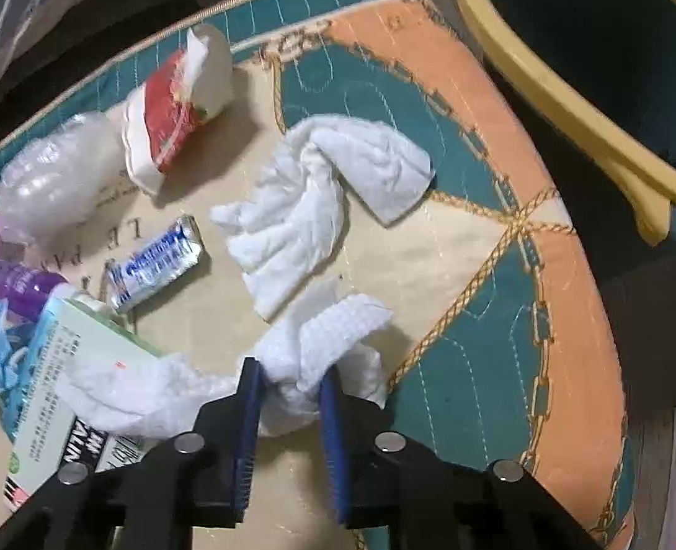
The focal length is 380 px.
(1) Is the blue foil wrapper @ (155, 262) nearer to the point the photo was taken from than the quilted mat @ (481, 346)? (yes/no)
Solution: No.
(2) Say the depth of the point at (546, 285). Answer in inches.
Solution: 5.4 inches or so.
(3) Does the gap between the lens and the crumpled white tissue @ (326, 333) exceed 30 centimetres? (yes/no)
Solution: No.
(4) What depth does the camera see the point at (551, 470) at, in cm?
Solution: I'd estimate 11.8 centimetres.
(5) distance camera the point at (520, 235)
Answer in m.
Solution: The point at (520, 235) sits about 0.146 metres away.
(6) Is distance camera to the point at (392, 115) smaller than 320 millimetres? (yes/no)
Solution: Yes.
